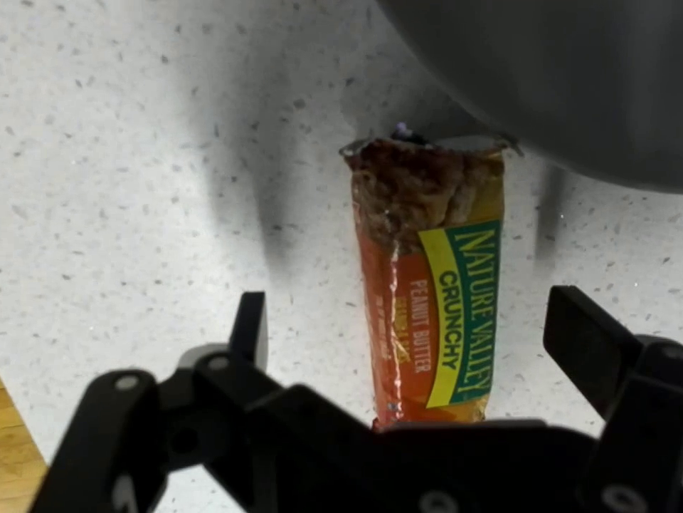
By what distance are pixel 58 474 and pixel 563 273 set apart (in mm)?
171

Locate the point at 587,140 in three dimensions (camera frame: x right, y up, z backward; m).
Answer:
(0.072, 0.034, -0.158)

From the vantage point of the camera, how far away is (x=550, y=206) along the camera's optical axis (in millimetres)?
181

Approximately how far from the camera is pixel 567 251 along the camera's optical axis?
189mm

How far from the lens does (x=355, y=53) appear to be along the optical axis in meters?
0.154

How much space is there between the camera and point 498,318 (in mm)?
199

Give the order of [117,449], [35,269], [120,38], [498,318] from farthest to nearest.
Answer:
[498,318] → [35,269] → [120,38] → [117,449]

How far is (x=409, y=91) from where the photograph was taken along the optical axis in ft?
0.526

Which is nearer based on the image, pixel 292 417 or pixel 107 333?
pixel 292 417

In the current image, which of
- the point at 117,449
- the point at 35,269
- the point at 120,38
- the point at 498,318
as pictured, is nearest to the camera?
the point at 117,449

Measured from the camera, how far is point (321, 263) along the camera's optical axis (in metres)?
0.183

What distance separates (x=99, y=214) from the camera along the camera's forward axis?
0.168 meters

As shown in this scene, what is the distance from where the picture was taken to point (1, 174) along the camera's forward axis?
0.159 meters

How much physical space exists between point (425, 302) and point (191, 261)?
0.081 metres

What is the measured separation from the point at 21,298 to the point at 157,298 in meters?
0.048

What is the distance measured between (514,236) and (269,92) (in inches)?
3.81

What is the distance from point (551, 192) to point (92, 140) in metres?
0.150

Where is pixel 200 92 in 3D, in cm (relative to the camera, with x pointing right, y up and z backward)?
(-4.3, 5.0, -15.4)

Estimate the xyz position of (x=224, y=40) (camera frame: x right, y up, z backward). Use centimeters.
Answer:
(-3.4, 6.3, -14.9)

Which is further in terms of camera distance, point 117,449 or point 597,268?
point 597,268

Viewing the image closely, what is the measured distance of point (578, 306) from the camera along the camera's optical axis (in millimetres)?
146

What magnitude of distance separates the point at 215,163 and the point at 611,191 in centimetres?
13.2

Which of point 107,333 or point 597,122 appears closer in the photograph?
point 597,122
